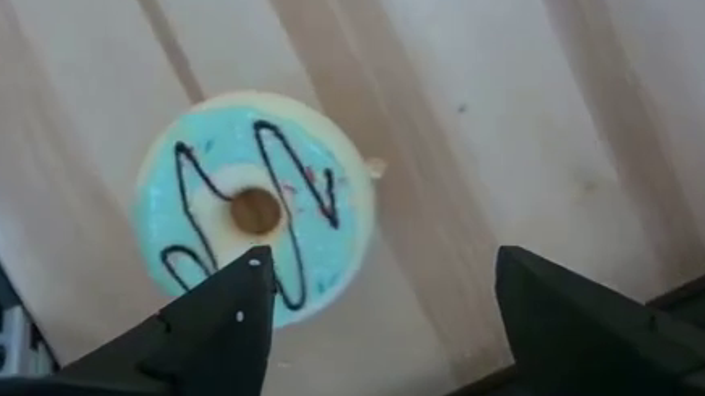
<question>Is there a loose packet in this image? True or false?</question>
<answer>false</answer>
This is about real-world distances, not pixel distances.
<question>What's the length of the vector from the spot at column 387, row 16 to the spot at column 282, row 130? Roughly is fine. Spell it out.</question>
<answer>sixty-one millimetres</answer>
<question>Can you see a black squiggle? True or false?</question>
<answer>true</answer>
